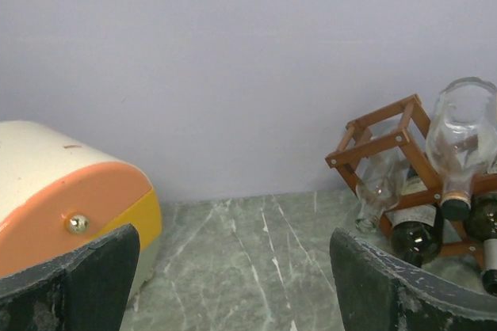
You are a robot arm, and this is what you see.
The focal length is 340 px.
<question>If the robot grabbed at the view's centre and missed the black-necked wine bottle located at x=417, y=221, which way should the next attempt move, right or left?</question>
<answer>right</answer>
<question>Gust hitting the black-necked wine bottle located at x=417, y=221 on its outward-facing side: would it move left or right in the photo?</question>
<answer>left</answer>
